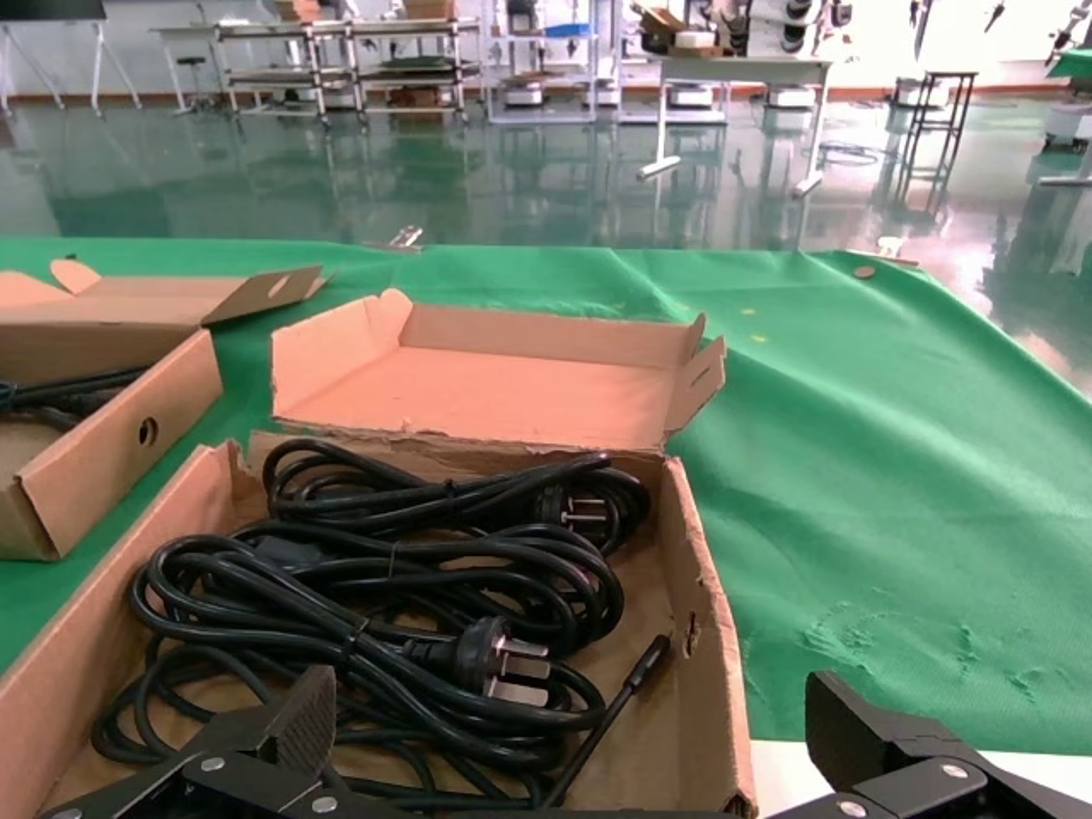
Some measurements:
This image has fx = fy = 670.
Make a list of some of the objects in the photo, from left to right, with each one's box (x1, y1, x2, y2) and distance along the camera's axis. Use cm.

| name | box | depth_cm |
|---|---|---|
| green cloth | [0, 239, 1092, 754] | 37.6 |
| open cardboard box | [0, 259, 322, 560] | 33.6 |
| open cardboard box | [0, 290, 758, 819] | 44.7 |
| black power cable | [0, 367, 147, 432] | 45.5 |
| black power cable | [92, 442, 665, 812] | 29.7 |
| metal shelf cart | [215, 22, 363, 128] | 432.0 |
| metal shelf cart | [345, 17, 481, 123] | 411.1 |
| metal shelf cart | [483, 0, 599, 125] | 412.4 |
| metal shelf cart | [609, 0, 730, 125] | 395.3 |
| white folding table | [638, 56, 834, 196] | 262.4 |
| black stool | [908, 72, 978, 164] | 395.2 |

